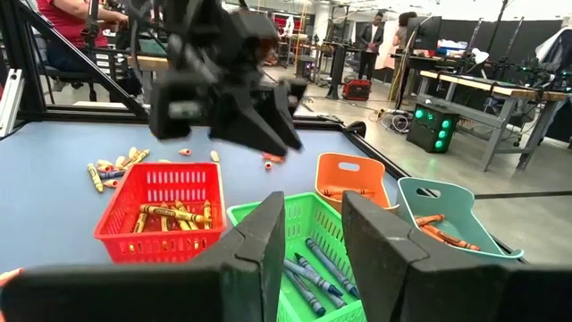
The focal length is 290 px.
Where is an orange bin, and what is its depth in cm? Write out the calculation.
Location: (346, 173)
Opposite edges: (315, 183), (381, 181)
Size in the image = sqrt((381 - 315)^2 + (183 - 181)^2) = 66 px
True size ≈ 10.2 cm
Distance from the camera = focal length * true size / size in the image = 290 * 10.2 / 66 = 44.8 cm
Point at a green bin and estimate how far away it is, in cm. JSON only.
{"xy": [313, 219], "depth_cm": 34.7}
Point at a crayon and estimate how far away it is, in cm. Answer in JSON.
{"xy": [290, 265], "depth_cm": 29.8}
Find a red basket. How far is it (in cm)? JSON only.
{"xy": [155, 183], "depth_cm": 38.3}
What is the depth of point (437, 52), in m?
4.291
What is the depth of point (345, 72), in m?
5.354
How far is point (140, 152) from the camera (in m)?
0.532
